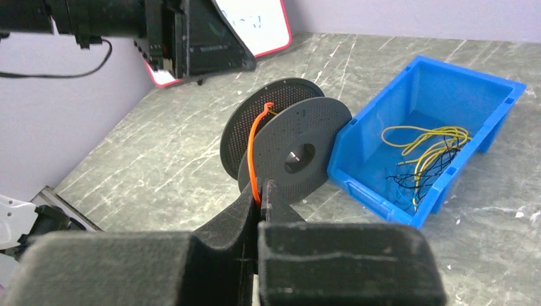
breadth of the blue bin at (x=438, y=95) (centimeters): 15.6
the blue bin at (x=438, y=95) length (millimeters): 253
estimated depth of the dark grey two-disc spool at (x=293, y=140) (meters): 0.374
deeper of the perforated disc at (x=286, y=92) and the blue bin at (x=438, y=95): blue bin
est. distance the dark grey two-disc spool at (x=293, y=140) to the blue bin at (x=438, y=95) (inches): 10.8
